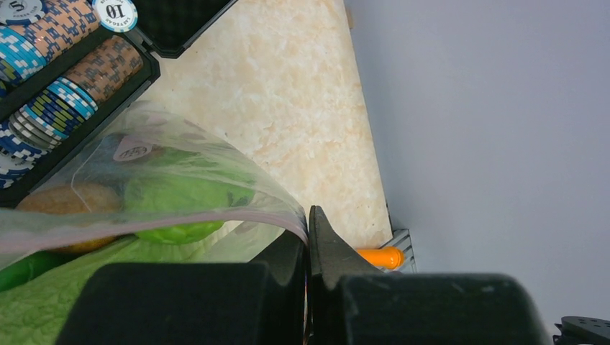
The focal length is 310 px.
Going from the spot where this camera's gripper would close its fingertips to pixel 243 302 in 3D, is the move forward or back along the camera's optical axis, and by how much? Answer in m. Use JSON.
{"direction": "back", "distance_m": 0.117}

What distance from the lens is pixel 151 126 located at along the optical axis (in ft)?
1.20

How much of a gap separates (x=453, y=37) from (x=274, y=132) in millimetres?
415

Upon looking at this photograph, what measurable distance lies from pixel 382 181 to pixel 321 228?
2.351ft

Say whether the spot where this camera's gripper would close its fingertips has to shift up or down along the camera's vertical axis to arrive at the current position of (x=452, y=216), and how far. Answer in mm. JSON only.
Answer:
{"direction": "down", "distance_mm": 81}

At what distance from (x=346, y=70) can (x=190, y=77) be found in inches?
14.41

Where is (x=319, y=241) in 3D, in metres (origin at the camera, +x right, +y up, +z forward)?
(0.003, -0.022, 0.098)

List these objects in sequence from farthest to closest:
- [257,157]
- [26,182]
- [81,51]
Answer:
1. [257,157]
2. [81,51]
3. [26,182]

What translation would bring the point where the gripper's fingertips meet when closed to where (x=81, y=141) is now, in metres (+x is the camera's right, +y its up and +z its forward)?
(-0.219, 0.049, 0.145)

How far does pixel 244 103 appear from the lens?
1.609 feet

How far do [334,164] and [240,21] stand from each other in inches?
12.17

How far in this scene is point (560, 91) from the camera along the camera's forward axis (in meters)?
0.52

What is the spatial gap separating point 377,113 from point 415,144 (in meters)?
0.12

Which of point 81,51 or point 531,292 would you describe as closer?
point 81,51

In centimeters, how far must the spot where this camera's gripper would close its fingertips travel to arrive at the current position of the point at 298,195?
40.3

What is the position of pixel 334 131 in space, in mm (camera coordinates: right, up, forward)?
(49, 85, 636)

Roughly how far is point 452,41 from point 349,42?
216mm

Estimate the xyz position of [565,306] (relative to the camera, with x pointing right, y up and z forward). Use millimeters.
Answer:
(486, -255, 585)

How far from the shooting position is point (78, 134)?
0.963ft

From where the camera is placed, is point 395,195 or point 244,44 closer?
point 244,44

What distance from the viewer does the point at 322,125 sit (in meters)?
0.61

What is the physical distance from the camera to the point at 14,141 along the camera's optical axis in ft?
0.83

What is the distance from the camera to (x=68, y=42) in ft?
0.94

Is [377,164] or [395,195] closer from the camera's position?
[377,164]

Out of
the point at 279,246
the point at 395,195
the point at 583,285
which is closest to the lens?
the point at 279,246

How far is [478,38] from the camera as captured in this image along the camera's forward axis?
58.9cm

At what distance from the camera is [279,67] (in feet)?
1.80
